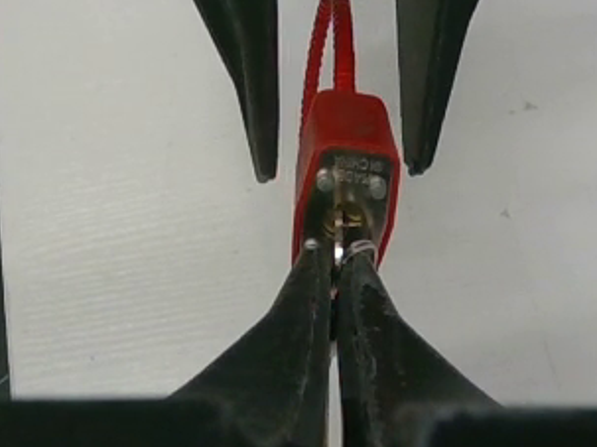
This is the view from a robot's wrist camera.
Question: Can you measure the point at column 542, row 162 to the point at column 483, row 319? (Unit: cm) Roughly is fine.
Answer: 9 cm

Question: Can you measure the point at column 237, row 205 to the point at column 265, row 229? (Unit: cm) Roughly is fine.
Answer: 2 cm

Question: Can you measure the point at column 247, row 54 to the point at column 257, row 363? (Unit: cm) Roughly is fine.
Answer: 11 cm

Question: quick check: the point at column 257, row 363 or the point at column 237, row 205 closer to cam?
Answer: The point at column 257, row 363

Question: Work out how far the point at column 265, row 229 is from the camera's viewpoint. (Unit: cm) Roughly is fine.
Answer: 37 cm

